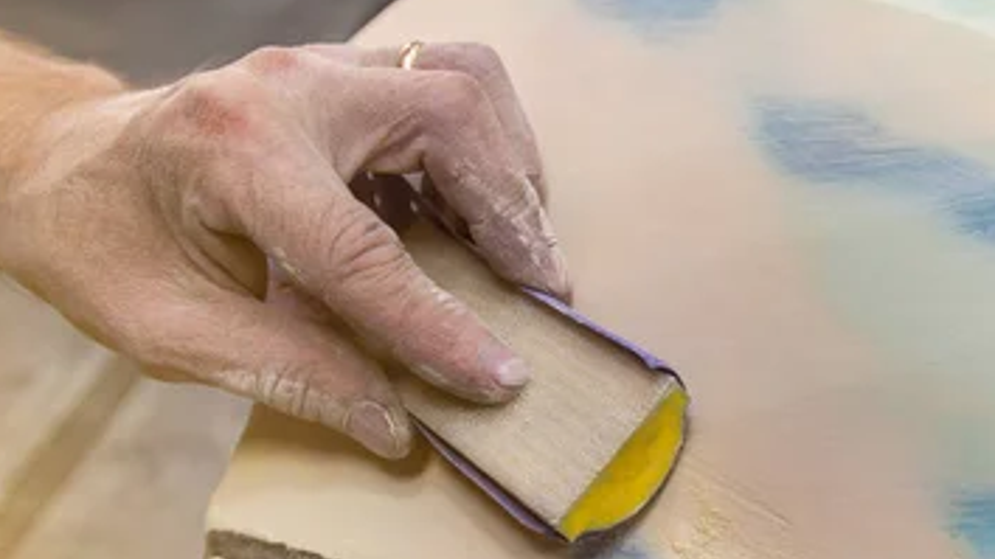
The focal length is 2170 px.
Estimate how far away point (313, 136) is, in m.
0.623
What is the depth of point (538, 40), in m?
0.721
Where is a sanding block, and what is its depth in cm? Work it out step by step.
Pixel: (563, 405)
Endpoints: (406, 231), (642, 509)
Span in the image = √((642 − 406)² + (509 − 231)²) = 365 px
True span ≈ 10.0 cm
Depth = focal length × true span / span in the image = 2170 × 10.0 / 365 = 59.5 cm
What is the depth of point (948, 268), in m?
0.621
